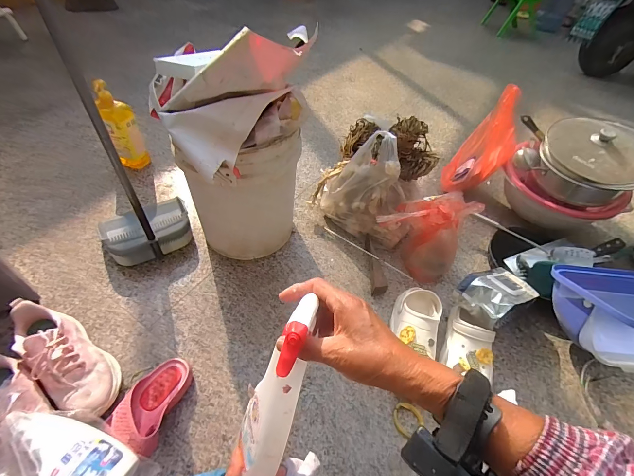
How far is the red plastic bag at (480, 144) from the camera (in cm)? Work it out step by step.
Edge pixels: (521, 90), (443, 192)
Actual size: about 42.5 cm
Size in pixels = sqrt((521 - 443)^2 + (192 - 90)^2) = 128 px
Focal length: about 320 px
Distance from the camera = focal length * actual size / size in pixels = 320 * 42.5 / 128 = 106.2 cm
